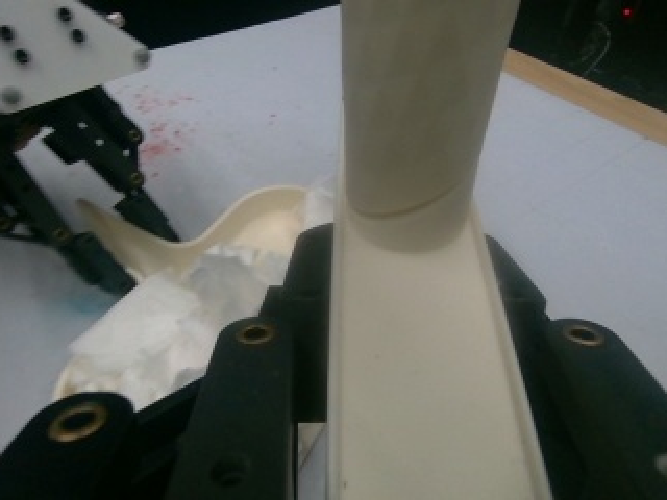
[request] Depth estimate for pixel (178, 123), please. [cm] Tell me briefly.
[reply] The z-distance from the camera to pixel (178, 123) is 36.7cm.
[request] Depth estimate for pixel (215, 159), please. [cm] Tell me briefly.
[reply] The z-distance from the camera to pixel (215, 159) is 33.3cm.
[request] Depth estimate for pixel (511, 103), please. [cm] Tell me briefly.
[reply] The z-distance from the camera to pixel (511, 103) is 39.1cm.
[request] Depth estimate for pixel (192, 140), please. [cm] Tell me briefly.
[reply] The z-distance from the camera to pixel (192, 140) is 34.9cm.
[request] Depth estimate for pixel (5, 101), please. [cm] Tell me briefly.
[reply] The z-distance from the camera to pixel (5, 101) is 15.3cm.
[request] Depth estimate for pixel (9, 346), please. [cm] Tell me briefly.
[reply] The z-distance from the camera to pixel (9, 346) is 22.4cm.
